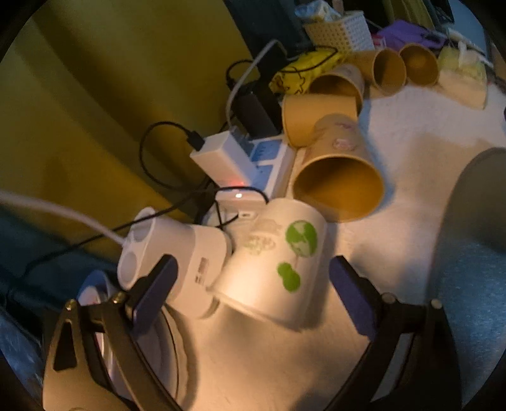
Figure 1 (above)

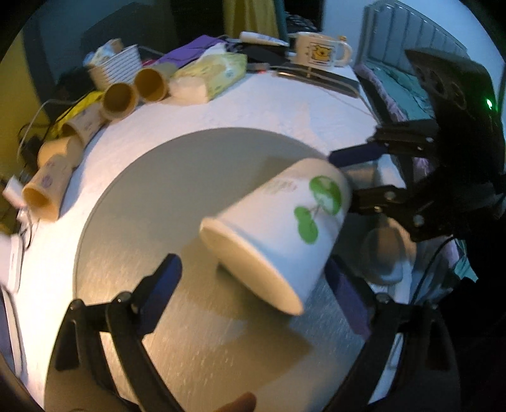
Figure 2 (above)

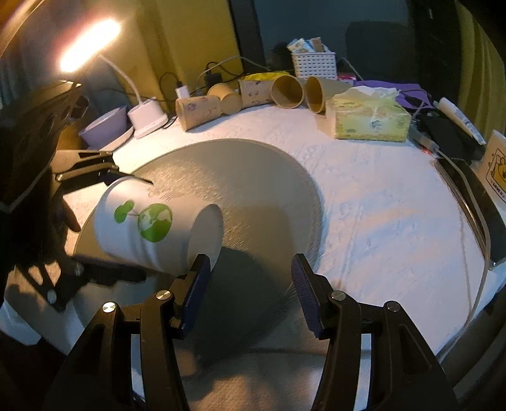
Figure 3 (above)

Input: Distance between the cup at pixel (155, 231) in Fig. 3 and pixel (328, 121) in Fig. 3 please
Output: About 27.8 cm.
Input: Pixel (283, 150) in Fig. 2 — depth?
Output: About 20.0 cm.
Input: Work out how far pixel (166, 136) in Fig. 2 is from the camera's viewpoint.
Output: About 22.9 cm.
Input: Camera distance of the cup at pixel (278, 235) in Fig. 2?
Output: About 8.1 cm.
